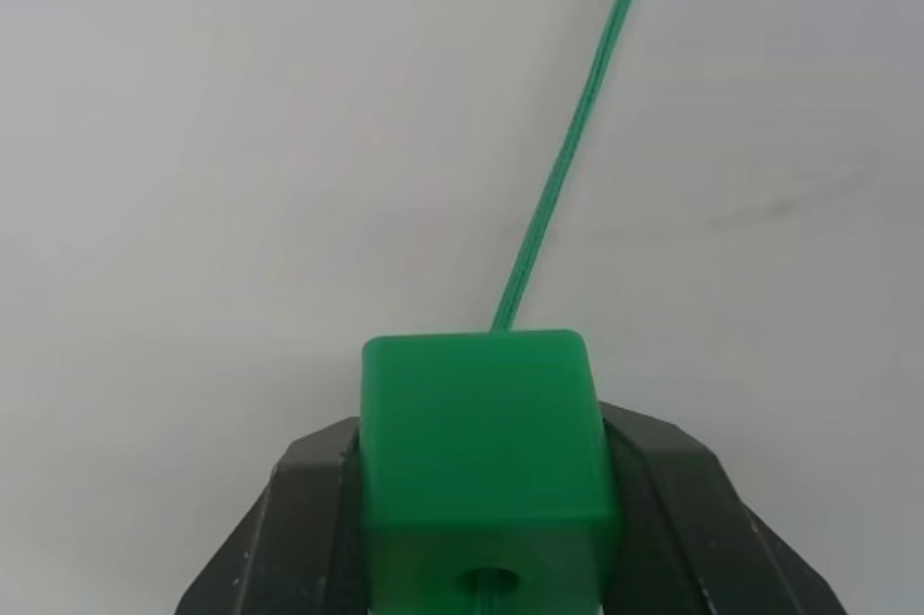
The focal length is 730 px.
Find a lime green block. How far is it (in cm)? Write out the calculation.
Location: (482, 443)
Edges: (364, 490), (609, 481)
Size in pixels = sqrt((609 - 364)^2 + (490 - 481)^2) = 245 px
Real size ≈ 2.7 cm
Depth = focal length * real size / size in pixels = 730 * 2.7 / 245 = 8.0 cm
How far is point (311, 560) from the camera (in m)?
0.06
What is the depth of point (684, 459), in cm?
7.4
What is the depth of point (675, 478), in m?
0.07
